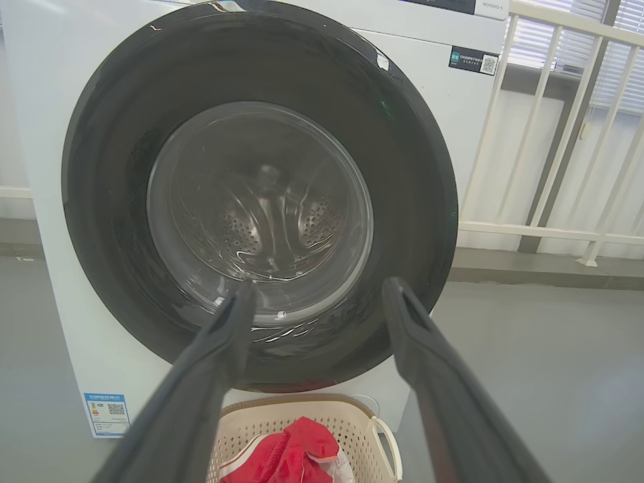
By my estimate, the spot at <269, 99> is 365 mm from the camera.
Checking the spot at <532, 198> against the spot at <60, 109>, the one with less depth is the spot at <60, 109>.
The spot at <304, 197> lies at roughly 482 mm from the camera.
